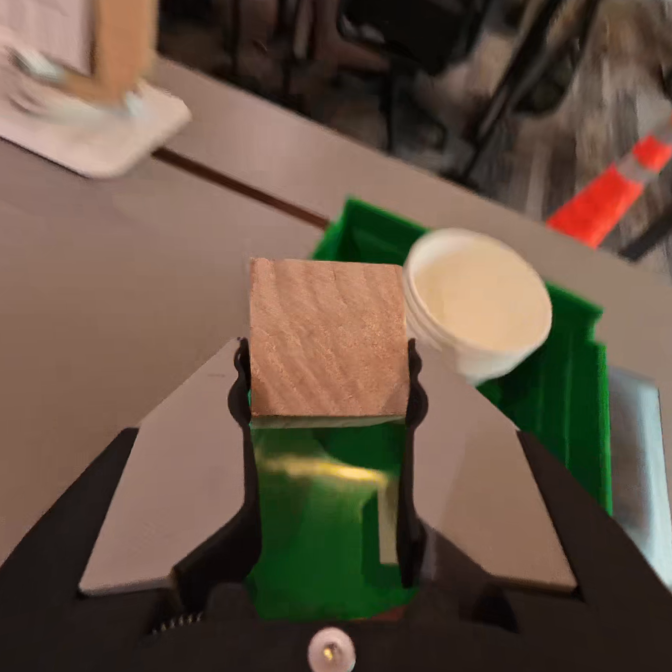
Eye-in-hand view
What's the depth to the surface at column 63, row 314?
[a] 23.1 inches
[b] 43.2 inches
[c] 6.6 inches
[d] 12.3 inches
d
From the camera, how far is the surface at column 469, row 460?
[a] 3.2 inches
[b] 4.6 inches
a
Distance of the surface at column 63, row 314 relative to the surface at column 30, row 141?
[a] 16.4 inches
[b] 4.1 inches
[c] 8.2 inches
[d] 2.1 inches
c
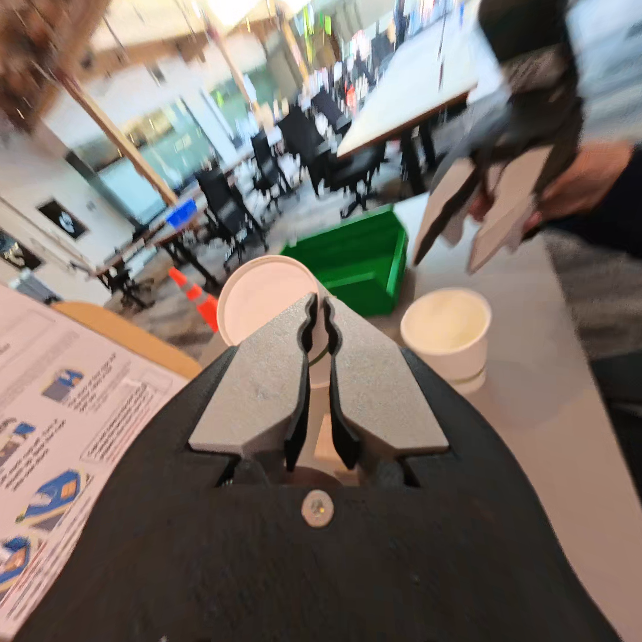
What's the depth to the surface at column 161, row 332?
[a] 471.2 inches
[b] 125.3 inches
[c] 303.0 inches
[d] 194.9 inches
b
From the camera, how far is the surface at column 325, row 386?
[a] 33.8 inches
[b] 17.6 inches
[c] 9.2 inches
b
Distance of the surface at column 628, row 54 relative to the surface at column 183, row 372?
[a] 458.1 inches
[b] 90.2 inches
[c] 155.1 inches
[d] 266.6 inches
c
